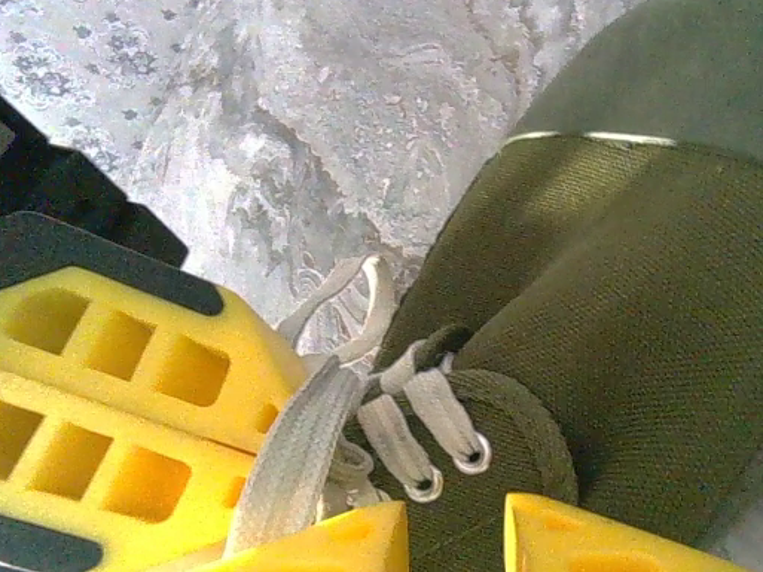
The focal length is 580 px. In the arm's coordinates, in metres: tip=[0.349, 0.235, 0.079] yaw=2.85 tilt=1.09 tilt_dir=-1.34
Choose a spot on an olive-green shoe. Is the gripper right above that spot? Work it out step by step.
Olive-green shoe: pixel (647, 297)
Going straight down, the gripper lands at: (500, 527)
Gap right in the picture ≈ 0.030 m
Gap up in the picture ≈ 0.036 m
Picture right, in the arm's axes = (cos(yaw), sin(yaw)) = (cos(2.85), sin(2.85)) = (-0.958, 0.287)
Picture up, in the arm's axes = (-sin(yaw), cos(yaw)) = (-0.287, -0.958)
Move = gap right × picture right + gap up × picture up = 0.030 × (-0.958, 0.287) + 0.036 × (-0.287, -0.958) = (-0.039, -0.026) m
New position = tip + move = (0.349, 0.235) + (-0.039, -0.026) = (0.310, 0.209) m
Length of the move = √((-0.039)² + (-0.026)²) = 0.047 m
Lined up (within 0.02 m)? 0.047 ≥ 0.02, so no
